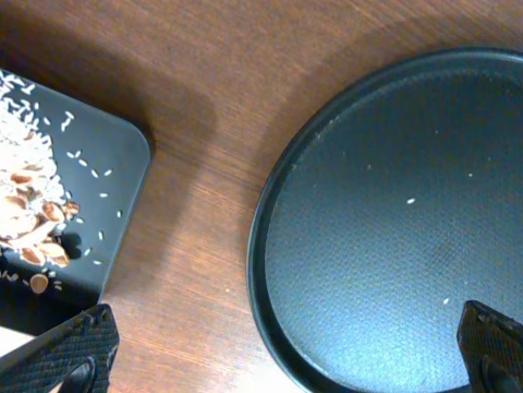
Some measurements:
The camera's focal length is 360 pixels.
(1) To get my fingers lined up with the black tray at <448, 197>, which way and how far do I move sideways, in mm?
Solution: Estimate: 143 millimetres right.
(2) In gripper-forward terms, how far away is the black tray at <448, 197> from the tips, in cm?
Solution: About 21.8 centimetres, forward only.
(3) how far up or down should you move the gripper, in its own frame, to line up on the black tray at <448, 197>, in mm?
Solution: It's 69 millimetres down.
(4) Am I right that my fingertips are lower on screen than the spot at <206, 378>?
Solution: No.
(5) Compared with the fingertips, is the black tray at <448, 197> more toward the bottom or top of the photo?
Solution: The black tray at <448, 197> is closer to the top edge than the fingertips.
